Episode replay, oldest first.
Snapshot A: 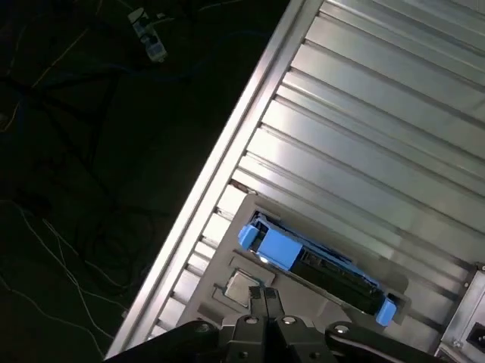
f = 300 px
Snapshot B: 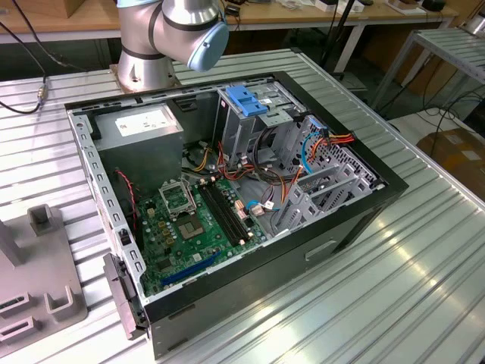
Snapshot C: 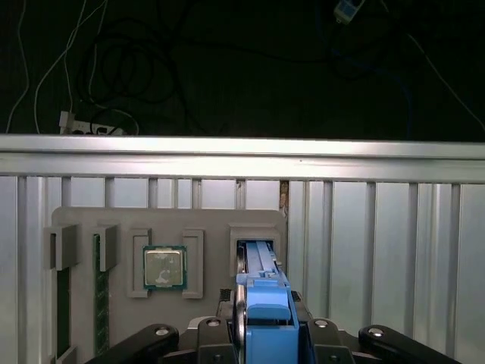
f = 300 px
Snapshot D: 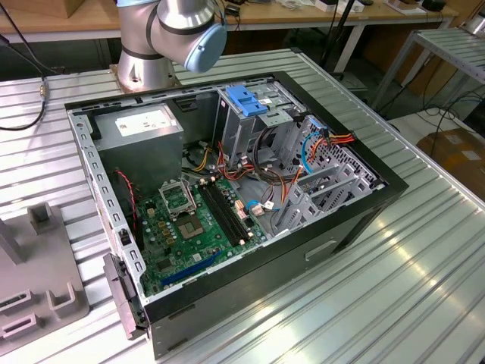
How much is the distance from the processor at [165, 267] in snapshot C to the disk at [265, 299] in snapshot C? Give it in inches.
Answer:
Approx. 5.9in.
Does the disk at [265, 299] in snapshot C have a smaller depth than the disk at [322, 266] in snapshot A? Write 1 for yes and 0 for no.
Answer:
1
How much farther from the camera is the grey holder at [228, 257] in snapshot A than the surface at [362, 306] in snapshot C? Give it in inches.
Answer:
3.1in.
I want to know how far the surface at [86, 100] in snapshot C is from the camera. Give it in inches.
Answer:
Approx. 43.2in.
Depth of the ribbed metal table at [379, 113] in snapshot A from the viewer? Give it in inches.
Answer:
Approx. 14.4in.
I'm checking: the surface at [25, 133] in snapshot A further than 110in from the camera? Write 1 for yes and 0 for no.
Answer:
0
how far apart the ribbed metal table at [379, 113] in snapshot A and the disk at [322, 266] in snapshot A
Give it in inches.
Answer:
Approx. 9.4in.
